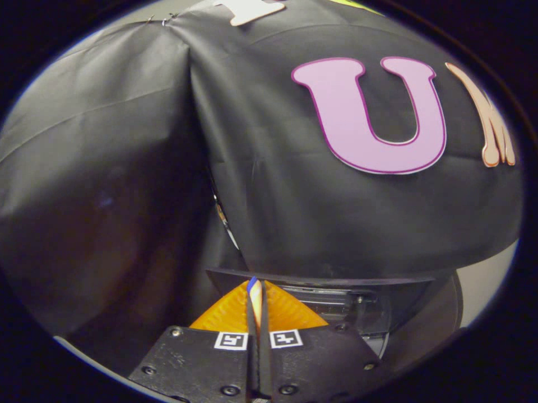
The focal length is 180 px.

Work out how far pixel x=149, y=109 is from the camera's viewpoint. It's 9.4 inches away.
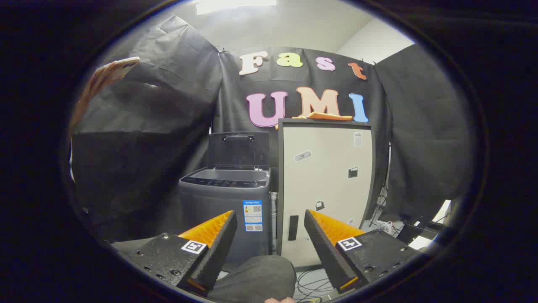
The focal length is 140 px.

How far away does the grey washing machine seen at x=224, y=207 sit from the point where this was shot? I'd estimate 16.7 inches.
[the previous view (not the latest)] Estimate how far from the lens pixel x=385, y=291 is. Maybe 7.1 inches.
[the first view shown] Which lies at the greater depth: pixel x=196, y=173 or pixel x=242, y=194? Farther: pixel x=242, y=194
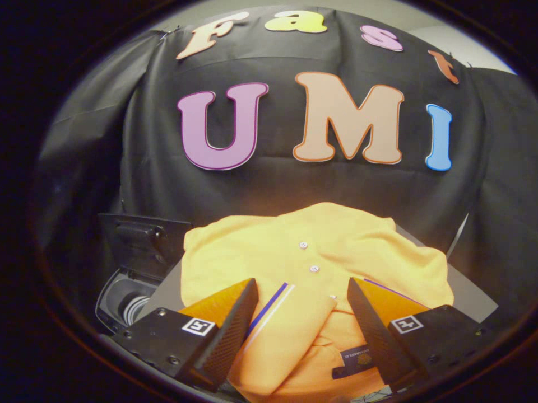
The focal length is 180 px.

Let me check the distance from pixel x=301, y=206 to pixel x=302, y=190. ~2.2 inches
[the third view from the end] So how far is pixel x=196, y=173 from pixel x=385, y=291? About 16.0 inches, straight-line.
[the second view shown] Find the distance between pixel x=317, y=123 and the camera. Looks like 16.2 inches.
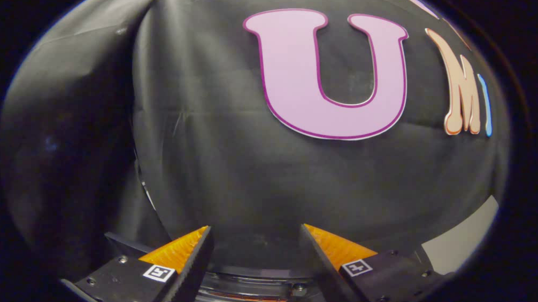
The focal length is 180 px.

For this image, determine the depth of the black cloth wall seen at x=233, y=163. The camera is 14.3 inches from the black cloth wall seen at x=233, y=163.
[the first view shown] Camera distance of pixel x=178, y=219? It's roughly 12.8 inches from the lens.
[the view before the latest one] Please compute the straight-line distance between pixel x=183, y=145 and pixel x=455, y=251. I'd say 50.4 inches.
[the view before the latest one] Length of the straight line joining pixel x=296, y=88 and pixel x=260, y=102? ~4.2 inches
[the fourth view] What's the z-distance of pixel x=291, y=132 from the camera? The depth is 13.1 inches.
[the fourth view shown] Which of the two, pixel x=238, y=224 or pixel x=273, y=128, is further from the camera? Pixel x=238, y=224.
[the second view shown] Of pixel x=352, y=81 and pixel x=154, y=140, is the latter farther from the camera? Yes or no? no
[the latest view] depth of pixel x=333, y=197 14.1 inches, roughly.
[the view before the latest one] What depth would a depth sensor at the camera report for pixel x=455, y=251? Maybe 20.1 inches.
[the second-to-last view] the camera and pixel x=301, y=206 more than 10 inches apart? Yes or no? yes
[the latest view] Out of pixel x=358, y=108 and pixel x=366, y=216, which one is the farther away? Looks like pixel x=366, y=216.
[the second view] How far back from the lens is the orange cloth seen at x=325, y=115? About 15.7 inches from the camera.
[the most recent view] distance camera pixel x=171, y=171 12.7 inches.
